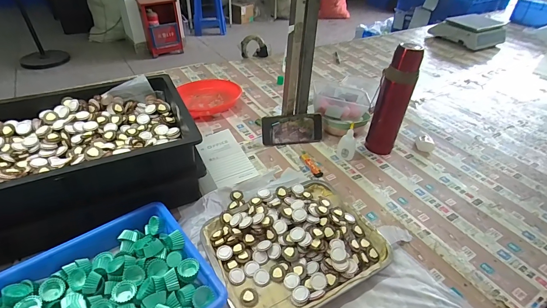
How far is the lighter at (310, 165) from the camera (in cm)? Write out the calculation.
Edges: (302, 153), (321, 177)
True size across the view ≈ 7.5 cm
Size in the image = √((321 − 302)² + (177 − 153)²) = 31 px
Focal length ≈ 300 px
Depth = focal length × true size / size in the image = 300 × 7.5 / 31 = 72.6 cm
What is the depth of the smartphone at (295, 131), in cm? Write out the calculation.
Edges: (261, 131), (322, 127)
True size across the view ≈ 16.3 cm
Size in the image = √((322 − 261)² + (131 − 127)²) = 61 px
Depth = focal length × true size / size in the image = 300 × 16.3 / 61 = 80.2 cm
